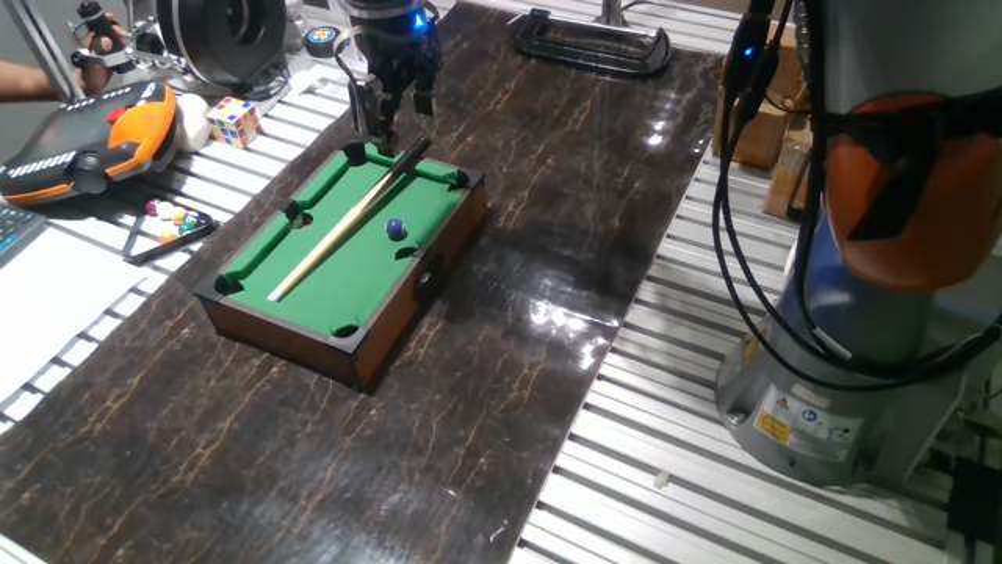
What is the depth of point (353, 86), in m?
0.73
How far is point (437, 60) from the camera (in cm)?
82.5
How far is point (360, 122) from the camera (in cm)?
75.9
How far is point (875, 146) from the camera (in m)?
0.48
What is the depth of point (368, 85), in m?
0.72
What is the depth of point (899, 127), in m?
0.47
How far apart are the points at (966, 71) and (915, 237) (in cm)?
10.7
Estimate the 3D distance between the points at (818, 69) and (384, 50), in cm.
41.0
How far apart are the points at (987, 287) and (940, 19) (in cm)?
18.8
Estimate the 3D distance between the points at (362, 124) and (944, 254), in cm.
54.2
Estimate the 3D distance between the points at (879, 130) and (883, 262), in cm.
9.2
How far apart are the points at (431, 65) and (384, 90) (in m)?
0.09
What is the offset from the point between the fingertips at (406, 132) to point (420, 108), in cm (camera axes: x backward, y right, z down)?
-2.4, 1.4, -3.3
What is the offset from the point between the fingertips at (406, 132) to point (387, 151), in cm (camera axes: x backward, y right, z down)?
3.8, -1.6, 2.9
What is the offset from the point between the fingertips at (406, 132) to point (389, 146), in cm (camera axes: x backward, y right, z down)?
4.2, -1.3, 2.4
